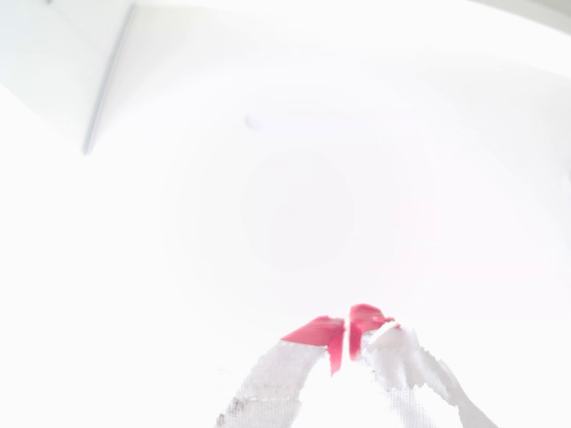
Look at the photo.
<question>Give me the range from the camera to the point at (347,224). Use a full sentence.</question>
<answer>Seen from the camera, the point at (347,224) lies at a depth of 24.8 cm.</answer>
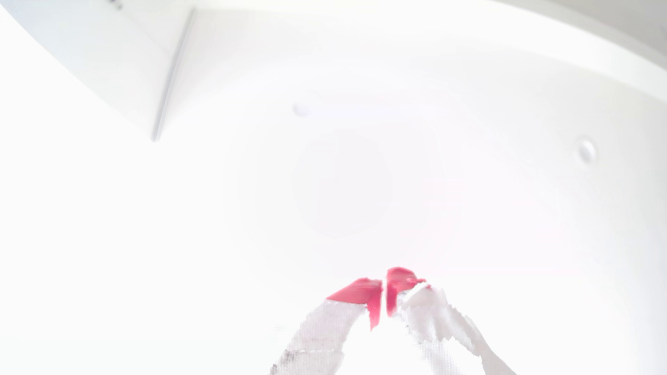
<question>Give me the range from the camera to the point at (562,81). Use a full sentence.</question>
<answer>Seen from the camera, the point at (562,81) lies at a depth of 26.2 cm.</answer>
